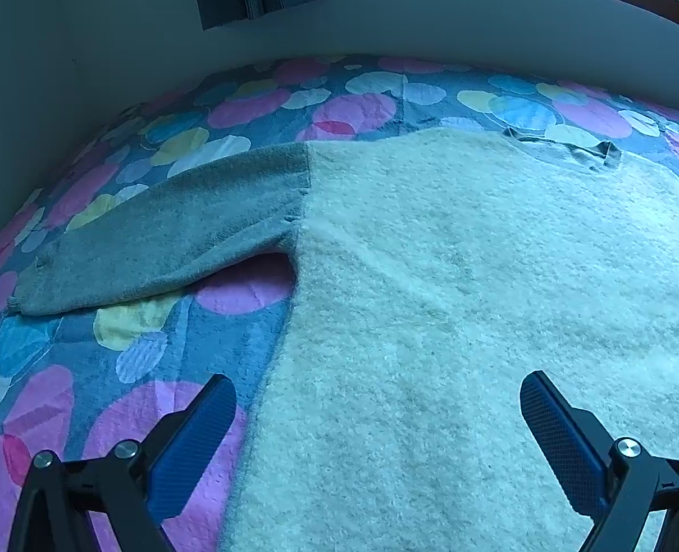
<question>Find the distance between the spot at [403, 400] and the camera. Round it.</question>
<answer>0.17m.</answer>
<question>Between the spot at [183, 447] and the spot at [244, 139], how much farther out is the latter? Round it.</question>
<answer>0.38m.</answer>
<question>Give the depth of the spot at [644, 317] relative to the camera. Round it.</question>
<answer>0.18m.</answer>
